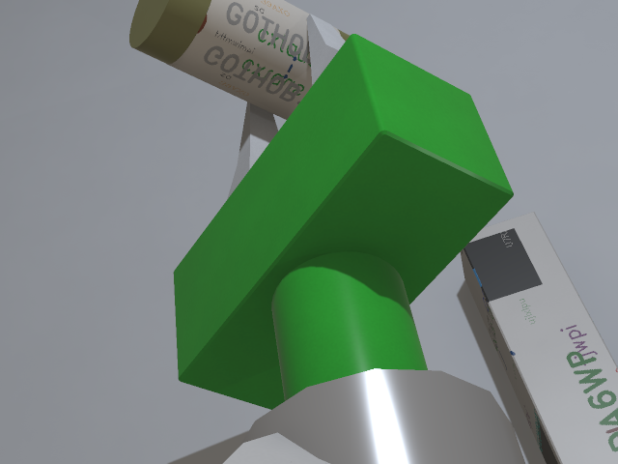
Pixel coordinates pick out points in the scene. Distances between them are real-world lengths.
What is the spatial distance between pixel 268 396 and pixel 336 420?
11.3 centimetres

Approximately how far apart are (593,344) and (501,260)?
0.227 ft

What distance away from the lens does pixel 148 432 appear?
0.56m

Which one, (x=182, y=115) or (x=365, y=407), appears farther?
(x=182, y=115)

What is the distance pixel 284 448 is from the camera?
0.23 meters

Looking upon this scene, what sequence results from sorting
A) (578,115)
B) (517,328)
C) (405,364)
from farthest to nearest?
(578,115) → (517,328) → (405,364)

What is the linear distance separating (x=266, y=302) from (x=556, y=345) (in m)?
0.22

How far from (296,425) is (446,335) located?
325 mm

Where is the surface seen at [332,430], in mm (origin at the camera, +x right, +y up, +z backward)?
(6, -46, -236)

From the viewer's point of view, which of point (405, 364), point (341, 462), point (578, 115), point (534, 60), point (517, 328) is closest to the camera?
point (341, 462)

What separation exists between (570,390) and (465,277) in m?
0.11

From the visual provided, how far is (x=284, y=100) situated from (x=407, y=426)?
199 mm

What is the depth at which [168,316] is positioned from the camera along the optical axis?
23.97 inches

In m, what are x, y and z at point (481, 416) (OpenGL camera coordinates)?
(0.042, -0.045, -0.247)

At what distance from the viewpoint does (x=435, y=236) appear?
0.31 meters

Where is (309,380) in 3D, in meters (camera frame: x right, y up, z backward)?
(0.000, -0.040, -0.273)

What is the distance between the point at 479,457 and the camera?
234 millimetres

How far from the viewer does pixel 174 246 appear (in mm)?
645

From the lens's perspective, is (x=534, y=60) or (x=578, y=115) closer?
(x=578, y=115)

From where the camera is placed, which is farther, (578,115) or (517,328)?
(578,115)

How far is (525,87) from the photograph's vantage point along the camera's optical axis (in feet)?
2.19

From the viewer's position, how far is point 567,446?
17.97 inches

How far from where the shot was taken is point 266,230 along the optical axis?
1.045 feet
